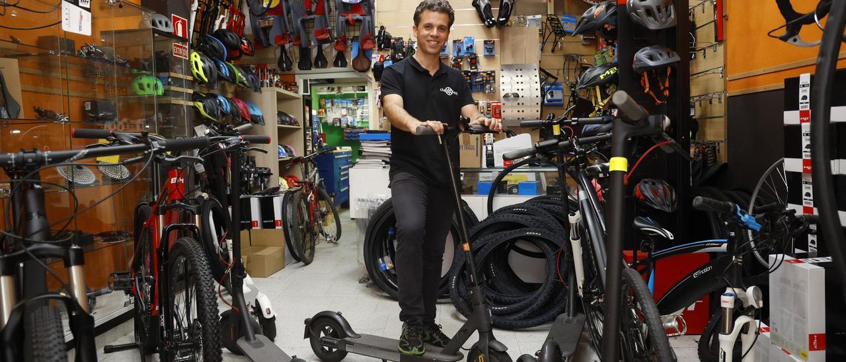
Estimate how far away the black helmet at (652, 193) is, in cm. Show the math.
Edge pixels: (633, 194), (675, 194)
Physical size ~ 23.8 cm
Size in pixels = 675 - 633 = 42 px
Focal length ~ 540 px
Distance from the camera = focal length * physical size / size in pixels = 540 * 23.8 / 42 = 306.0 cm
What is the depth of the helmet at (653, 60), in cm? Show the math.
Edge pixels: (632, 66), (678, 54)
Physical size ~ 27.1 cm
Size in pixels = sqrt((678 - 632)**2 + (66 - 54)**2) = 48 px
Distance from the camera = focal length * physical size / size in pixels = 540 * 27.1 / 48 = 304.9 cm
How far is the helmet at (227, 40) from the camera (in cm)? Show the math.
Edge pixels: (217, 29), (239, 48)
Physical size ~ 32.1 cm
Size in pixels = sqrt((239 - 217)**2 + (48 - 29)**2) = 29 px
Distance from the camera = focal length * physical size / size in pixels = 540 * 32.1 / 29 = 597.7 cm
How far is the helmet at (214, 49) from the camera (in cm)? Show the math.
Edge pixels: (200, 40), (226, 58)
Physical size ~ 33.5 cm
Size in pixels = sqrt((226 - 200)**2 + (58 - 40)**2) = 32 px
Distance from the camera = focal length * physical size / size in pixels = 540 * 33.5 / 32 = 565.3 cm
